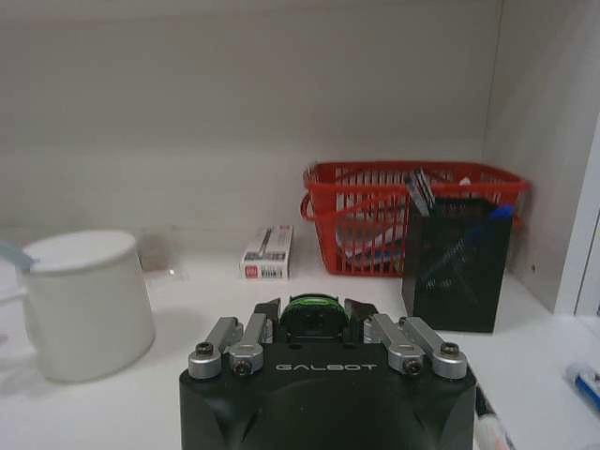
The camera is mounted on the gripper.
> Is it the surface at (x=141, y=405) or the surface at (x=65, y=57) that's farther from the camera?
surface at (x=65, y=57)
> Distance of the red basket seen at (x=375, y=220) from the lens? (Unit: metres) Digits only.
0.402
> Give the depth of the black pen cup seen at (x=456, y=263) relative to the camera. (Unit: metres) Digits only.
0.308
> Estimate how far from the lens the white mug seen at (x=83, y=302) is. (Unit: metres) Digits only.
0.262
> Please estimate how far the red basket seen at (x=375, y=220) lies from the black pen cup seen at (x=456, y=263). (Unit: metres) Digits only.
0.112
> So how far away from us is the surface at (x=489, y=337) in this picture? (Unit: metres) Digits only.
0.320
> depth of the surface at (x=187, y=123) relative to the surface at (x=592, y=368), how much more
(Unit: metres) Digits only.
0.316
> What's the depth to the surface at (x=518, y=376)? (Unit: metres) Digits only.
0.274
